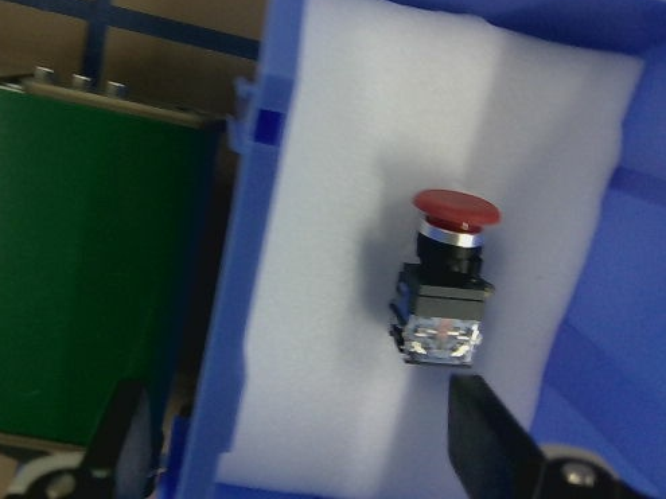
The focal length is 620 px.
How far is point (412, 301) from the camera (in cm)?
29.4
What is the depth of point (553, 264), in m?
0.327
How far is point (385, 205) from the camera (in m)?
0.316
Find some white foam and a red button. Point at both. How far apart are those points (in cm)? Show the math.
White foam: pixel (416, 98), depth ≈ 30.5 cm
Red button: pixel (452, 210), depth ≈ 28.1 cm
Offset across the image ≈ 5.4 cm
Depth offset = 30.5 − 28.1 = 2.4 cm
Total distance = √(offset across the image² + depth offset²) = √(5.4² + 2.4²) = 5.9 cm
